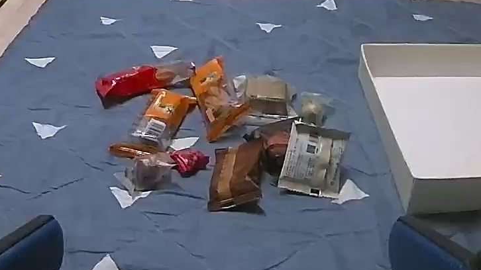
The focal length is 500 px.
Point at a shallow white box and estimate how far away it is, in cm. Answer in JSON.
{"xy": [476, 125], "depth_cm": 56.7}
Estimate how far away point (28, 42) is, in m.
0.700
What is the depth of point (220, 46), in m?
0.732
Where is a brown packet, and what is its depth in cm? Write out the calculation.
Position in the image: (236, 173)
Opposite edges: (212, 175), (260, 176)
Size in the image = √((260 − 212)² + (176 − 175)²) = 48 px
True size ≈ 4.8 cm
Depth = focal length × true size / size in the image = 500 × 4.8 / 48 = 50.0 cm
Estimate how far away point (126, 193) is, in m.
0.465
